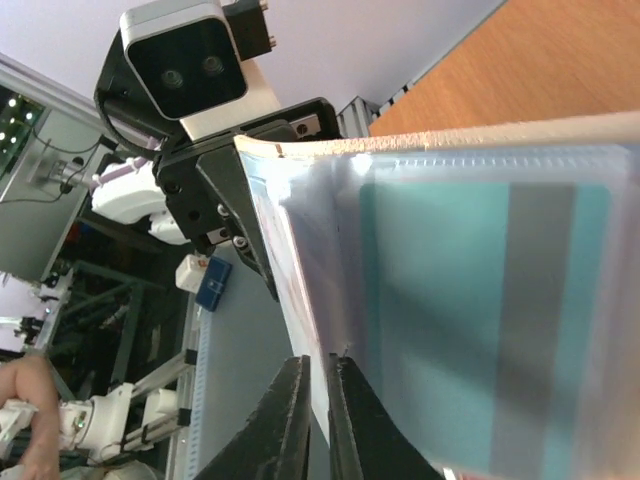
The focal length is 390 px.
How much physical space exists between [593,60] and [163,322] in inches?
142.04

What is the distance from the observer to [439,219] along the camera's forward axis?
0.09m

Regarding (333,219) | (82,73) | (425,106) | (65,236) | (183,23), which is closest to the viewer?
(333,219)

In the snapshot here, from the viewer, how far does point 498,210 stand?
0.287 feet

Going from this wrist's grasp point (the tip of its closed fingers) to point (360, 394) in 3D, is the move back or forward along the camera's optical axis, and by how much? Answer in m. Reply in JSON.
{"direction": "back", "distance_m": 0.024}

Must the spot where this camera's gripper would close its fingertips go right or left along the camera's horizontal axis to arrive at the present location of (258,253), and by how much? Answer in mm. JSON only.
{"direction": "left", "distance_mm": 24}

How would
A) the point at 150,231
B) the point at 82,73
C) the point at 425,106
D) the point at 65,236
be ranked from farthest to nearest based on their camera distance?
the point at 65,236, the point at 82,73, the point at 425,106, the point at 150,231

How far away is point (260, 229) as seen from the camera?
6.07 inches

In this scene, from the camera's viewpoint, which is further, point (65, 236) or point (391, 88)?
point (65, 236)

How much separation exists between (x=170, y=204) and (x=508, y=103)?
39.6cm

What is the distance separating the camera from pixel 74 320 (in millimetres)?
3402

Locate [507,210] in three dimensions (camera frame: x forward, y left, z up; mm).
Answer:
(87, -42, 6)

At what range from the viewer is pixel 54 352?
312.6cm

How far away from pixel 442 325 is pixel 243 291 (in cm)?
66.9

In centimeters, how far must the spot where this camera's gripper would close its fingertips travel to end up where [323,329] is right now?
1.4

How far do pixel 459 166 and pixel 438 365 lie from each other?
0.06 meters

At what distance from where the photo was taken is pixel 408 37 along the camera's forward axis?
60.8 cm

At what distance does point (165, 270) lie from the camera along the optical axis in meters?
3.80

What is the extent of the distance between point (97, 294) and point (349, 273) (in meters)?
3.97

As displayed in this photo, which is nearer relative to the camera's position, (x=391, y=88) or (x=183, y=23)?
(x=183, y=23)

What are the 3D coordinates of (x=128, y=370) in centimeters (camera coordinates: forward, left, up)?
(317.1, 153.3, -108.4)

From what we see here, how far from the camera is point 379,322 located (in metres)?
0.11

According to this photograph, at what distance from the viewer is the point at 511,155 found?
8.4cm

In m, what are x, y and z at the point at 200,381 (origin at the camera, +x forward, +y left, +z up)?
(0.742, 0.221, -0.274)

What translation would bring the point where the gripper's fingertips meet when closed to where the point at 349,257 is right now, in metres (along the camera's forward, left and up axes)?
(0.007, -0.008, 0.029)

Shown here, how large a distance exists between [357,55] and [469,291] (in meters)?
0.61

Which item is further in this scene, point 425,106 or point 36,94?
point 36,94
